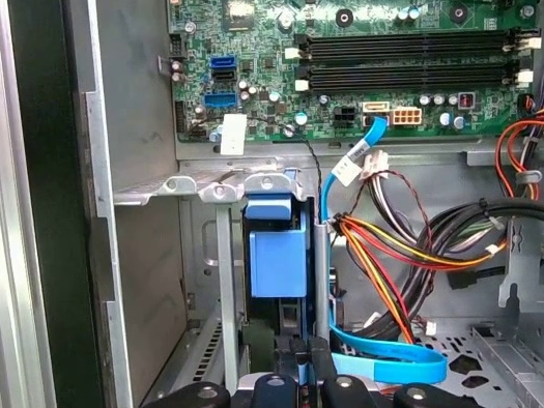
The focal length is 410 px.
Query: What's the depth to point column 500, row 133 (millimeters)? Roughly is fine. Write numbers in words.
Result: Two hundred seventy-six millimetres
Query: dist point column 422, row 285 to point column 412, row 161 (millimeters)? Roughly is fine. Write numbers in words.
Result: Ninety-two millimetres
Query: Is the gap between the camera and point column 62, row 123 smaller than 70 millimetres?
Result: No
Query: Estimate depth: point column 349, row 139. In millimeters, please. Roughly is fine. Write numbers in words.
Result: Two hundred ninety-two millimetres
Query: What's the z-distance of point column 412, row 161 from the camera (millimeters)? Roughly is fine. Write numbers in words.
Result: Two hundred ninety-three millimetres
Query: Find the depth of point column 422, row 285. In millimeters, please. Roughly is fine. Write numbers in words.
Result: Two hundred fifty millimetres
Query: Estimate the distance from the camera to point column 166, row 352. In millimeters, please. Roughly is fine. Write numbers in words.
Result: Two hundred fifty-nine millimetres
